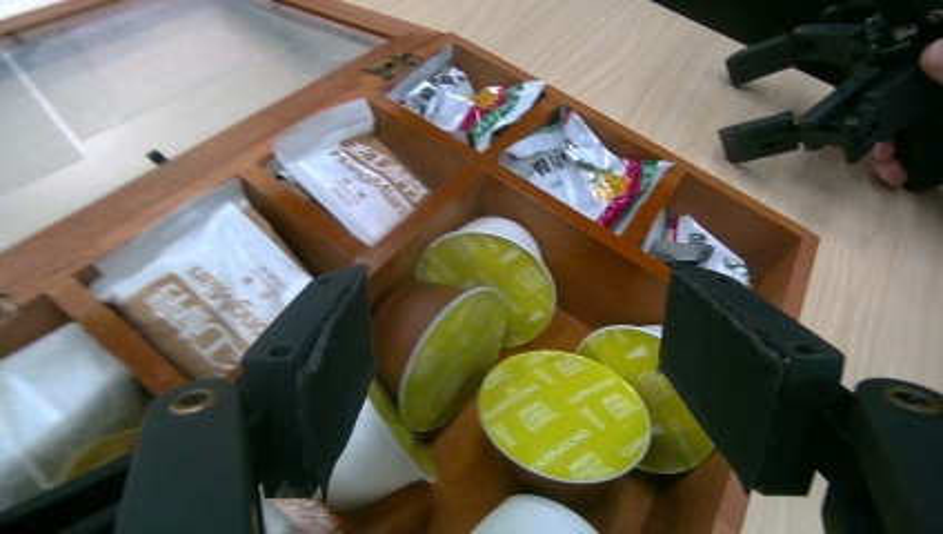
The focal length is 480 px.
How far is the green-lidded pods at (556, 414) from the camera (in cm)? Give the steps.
Physical span: about 5.2 cm
Endpoints: (485, 382), (643, 453)
Span in pixels = sqrt((643 - 485)^2 + (453 - 382)^2) = 173 px
Depth = focal length * physical span / span in pixels = 480 * 5.2 / 173 = 14.4 cm
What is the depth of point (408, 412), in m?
0.14
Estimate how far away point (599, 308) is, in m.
0.20
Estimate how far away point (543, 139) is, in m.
0.21
